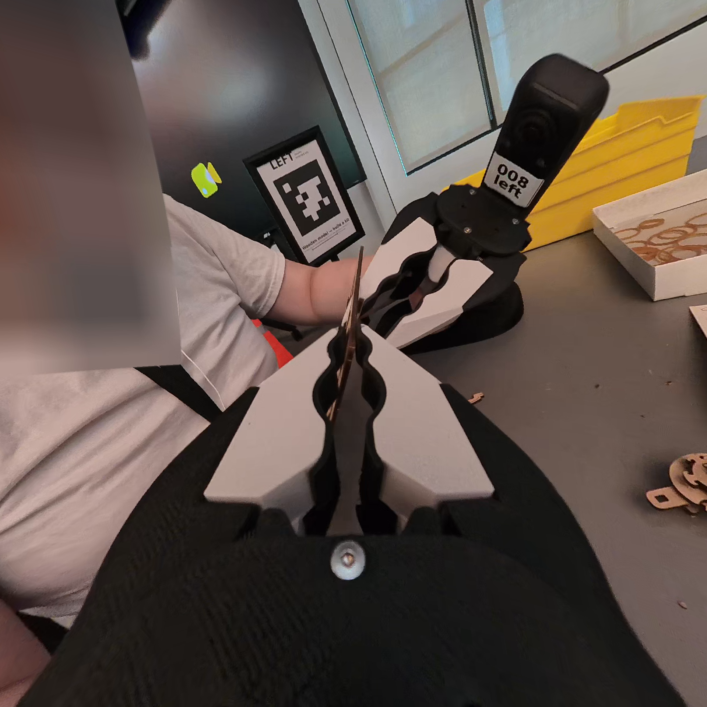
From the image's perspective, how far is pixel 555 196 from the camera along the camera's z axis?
0.379 metres

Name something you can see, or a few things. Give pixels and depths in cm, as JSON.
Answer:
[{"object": "yellow bin", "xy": [619, 160], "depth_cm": 34.2}]

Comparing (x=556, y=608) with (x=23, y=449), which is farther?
(x=23, y=449)

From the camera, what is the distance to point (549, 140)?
0.558 feet

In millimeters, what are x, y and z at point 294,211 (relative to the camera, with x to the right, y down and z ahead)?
(-162, -391, 820)

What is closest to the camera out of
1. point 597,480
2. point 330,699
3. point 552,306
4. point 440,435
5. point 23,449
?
point 330,699

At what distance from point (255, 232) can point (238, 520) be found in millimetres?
1837

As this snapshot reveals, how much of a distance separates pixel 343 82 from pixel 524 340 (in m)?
2.933

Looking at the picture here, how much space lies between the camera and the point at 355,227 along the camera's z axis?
3.071 feet

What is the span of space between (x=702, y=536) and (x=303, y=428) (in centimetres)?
19.0

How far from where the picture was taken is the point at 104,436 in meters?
0.245

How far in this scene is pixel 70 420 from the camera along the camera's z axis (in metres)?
0.230

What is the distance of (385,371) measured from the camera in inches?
3.96

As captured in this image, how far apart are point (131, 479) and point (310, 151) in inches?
34.18

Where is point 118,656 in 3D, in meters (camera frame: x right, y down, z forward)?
(-0.032, 0.041, 0.040)

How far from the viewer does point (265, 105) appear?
126.7 centimetres

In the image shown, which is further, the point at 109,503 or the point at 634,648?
the point at 109,503

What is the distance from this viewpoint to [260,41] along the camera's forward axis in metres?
1.148
